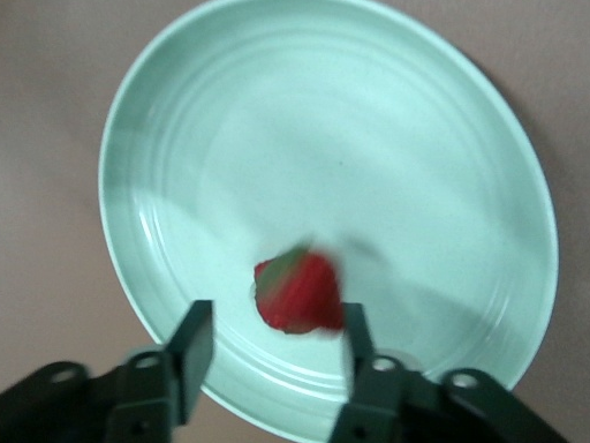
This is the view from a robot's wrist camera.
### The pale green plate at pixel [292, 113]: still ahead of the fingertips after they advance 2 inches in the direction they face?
No.

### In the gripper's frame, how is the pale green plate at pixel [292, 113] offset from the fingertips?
Right: 0.2 inches, up: 3.4 inches, forward: 1.4 inches.

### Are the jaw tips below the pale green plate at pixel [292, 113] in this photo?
Yes.

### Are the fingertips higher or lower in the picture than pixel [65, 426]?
Higher.

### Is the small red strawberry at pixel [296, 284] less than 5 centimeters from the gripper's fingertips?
Yes.

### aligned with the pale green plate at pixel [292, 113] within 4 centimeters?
No.

